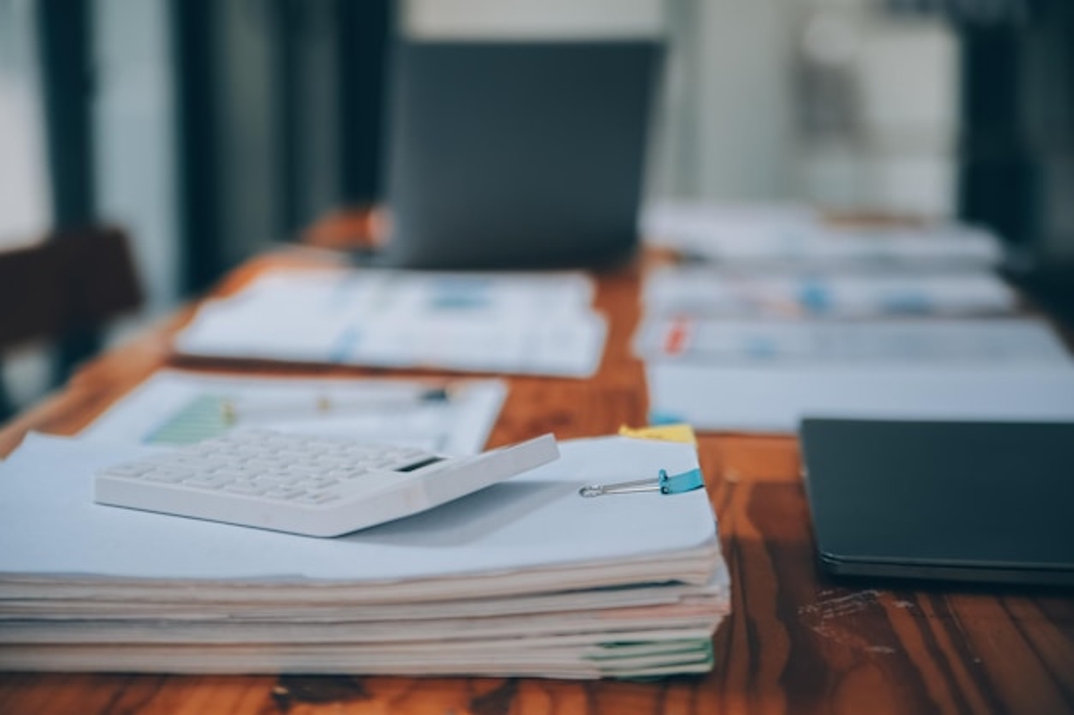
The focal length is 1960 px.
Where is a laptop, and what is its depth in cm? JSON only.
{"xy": [515, 153], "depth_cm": 170.4}
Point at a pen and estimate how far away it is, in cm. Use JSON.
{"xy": [330, 403], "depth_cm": 118.5}
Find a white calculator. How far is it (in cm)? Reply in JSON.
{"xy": [307, 479], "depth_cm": 88.1}
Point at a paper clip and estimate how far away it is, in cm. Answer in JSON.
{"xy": [649, 484], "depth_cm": 88.0}
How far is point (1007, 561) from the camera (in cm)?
89.7
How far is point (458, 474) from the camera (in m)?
0.87
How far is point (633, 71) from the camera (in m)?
1.73
